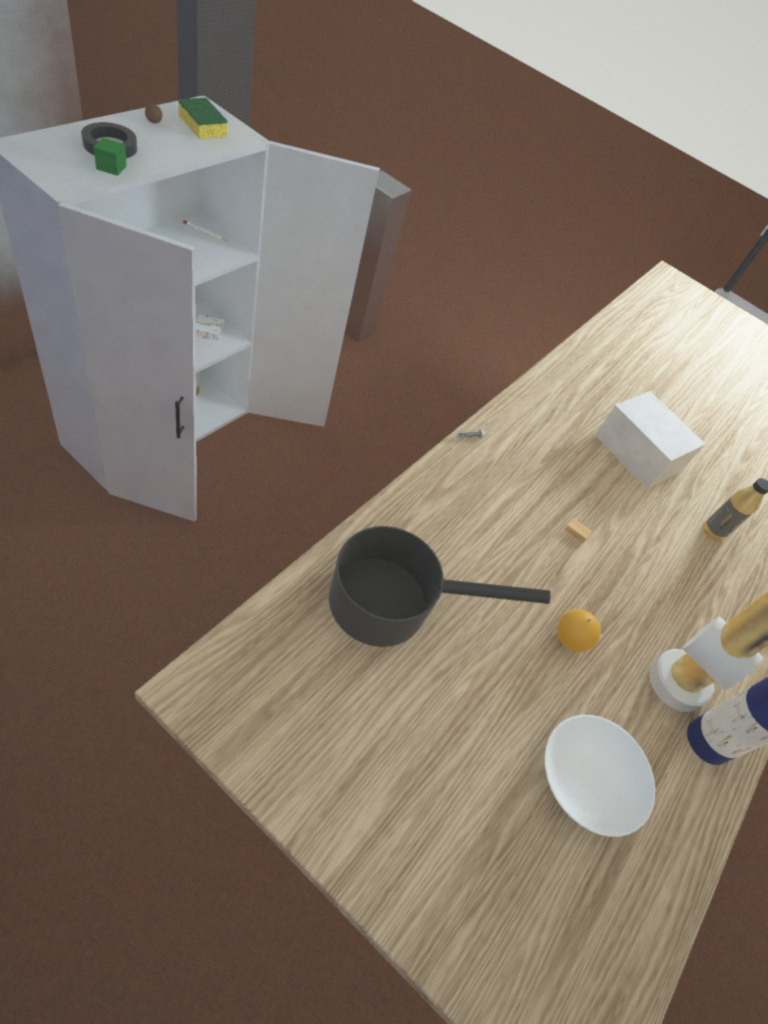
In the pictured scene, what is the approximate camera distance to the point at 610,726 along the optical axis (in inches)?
40.10

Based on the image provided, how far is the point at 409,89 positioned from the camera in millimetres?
4362

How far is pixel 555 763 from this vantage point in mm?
993

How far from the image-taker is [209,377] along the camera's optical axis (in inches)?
95.22

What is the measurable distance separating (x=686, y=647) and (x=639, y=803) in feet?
0.801

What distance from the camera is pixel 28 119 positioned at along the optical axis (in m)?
1.814

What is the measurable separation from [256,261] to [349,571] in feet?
3.839

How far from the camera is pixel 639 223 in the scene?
12.964 ft

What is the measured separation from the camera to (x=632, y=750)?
1008mm

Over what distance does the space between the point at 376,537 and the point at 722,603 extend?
2.257 feet

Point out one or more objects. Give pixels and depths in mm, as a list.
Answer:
- bowl [600, 775]: 1005 mm
- bottle [735, 510]: 1289 mm

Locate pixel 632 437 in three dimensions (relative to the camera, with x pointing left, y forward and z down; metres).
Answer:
(-0.517, 1.387, -0.155)

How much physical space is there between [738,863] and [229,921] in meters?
1.354

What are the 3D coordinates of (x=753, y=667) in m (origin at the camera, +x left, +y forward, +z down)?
(-0.547, 0.987, 0.230)

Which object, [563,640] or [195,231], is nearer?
[563,640]

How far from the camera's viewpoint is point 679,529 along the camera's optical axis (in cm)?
135.4

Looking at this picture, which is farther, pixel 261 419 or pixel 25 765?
pixel 261 419

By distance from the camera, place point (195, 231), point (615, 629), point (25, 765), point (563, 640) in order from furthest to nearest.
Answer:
point (195, 231)
point (25, 765)
point (615, 629)
point (563, 640)
